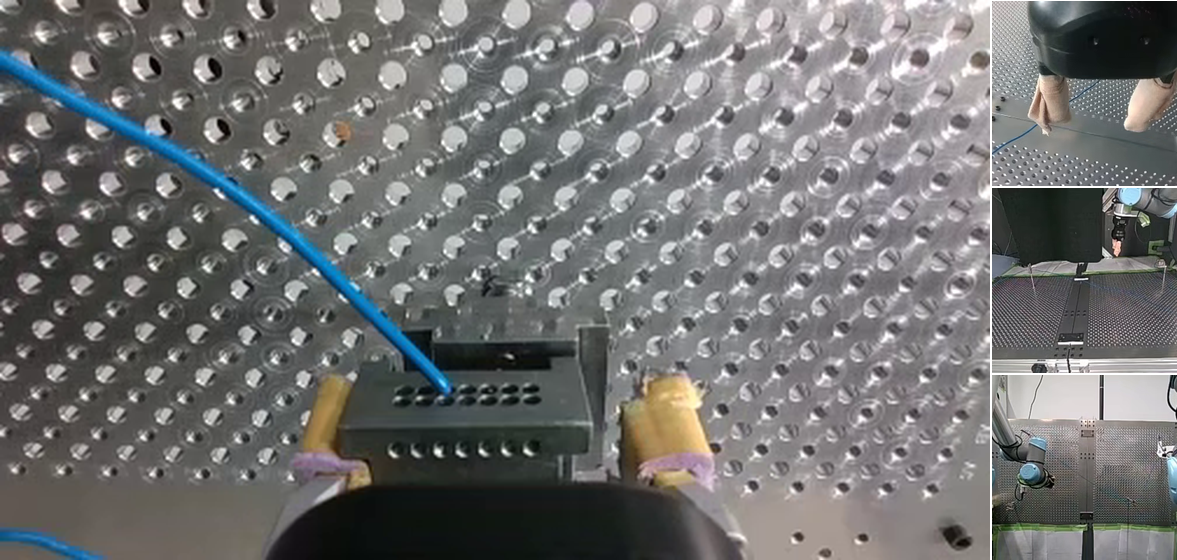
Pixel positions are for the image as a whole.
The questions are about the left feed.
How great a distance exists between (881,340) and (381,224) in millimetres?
202

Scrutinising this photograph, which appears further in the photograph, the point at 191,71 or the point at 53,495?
the point at 53,495

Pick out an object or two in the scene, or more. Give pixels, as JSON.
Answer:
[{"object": "blue cable", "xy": [235, 195]}, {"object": "grey holder", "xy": [503, 324]}, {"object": "black connector", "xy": [468, 426]}]

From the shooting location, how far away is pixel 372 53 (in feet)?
0.768

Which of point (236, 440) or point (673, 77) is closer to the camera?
point (673, 77)

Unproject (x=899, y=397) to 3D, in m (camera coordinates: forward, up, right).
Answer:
(0.294, -0.041, 0.167)

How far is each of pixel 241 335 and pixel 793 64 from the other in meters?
0.226

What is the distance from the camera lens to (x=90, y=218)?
0.258 m

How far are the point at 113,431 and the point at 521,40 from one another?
0.762 feet

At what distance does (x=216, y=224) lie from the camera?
0.260 meters

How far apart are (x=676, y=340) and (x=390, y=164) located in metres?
0.131

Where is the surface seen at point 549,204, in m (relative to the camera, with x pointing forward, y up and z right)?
(0.258, 0.035, 0.019)

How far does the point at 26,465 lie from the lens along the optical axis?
1.008 feet

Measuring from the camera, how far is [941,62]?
0.235 meters

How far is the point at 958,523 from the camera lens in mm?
325

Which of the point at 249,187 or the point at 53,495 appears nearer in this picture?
the point at 249,187

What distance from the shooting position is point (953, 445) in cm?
30.5

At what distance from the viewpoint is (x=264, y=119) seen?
0.243 metres
